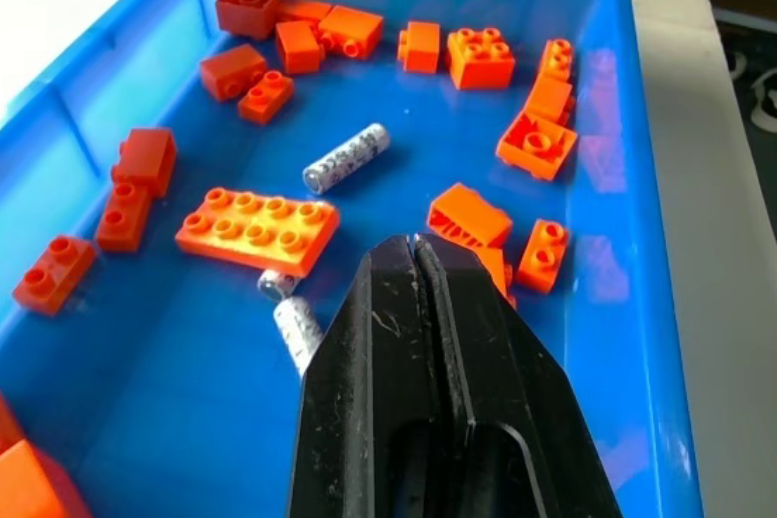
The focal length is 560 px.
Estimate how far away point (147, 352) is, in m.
0.199
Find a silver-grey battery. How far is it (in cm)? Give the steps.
Location: (341, 162)
Edge pixels: (307, 185), (387, 132)
Size in the image = sqrt((387 - 307)^2 + (185 - 132)^2) = 96 px
True size ≈ 4.5 cm
Depth = focal length * true size / size in the image = 560 * 4.5 / 96 = 26.2 cm
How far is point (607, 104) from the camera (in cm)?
23.3
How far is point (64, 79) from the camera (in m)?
0.213
